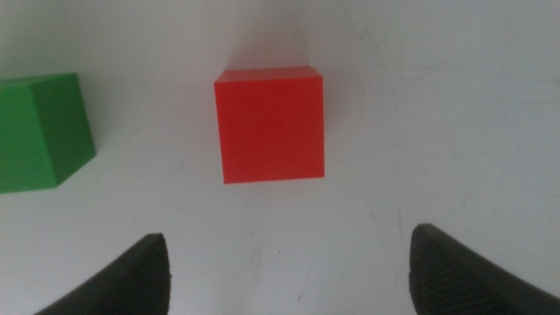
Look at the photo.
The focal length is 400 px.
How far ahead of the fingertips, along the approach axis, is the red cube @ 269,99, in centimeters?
Close to 7 cm.
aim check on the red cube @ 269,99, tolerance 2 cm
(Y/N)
N
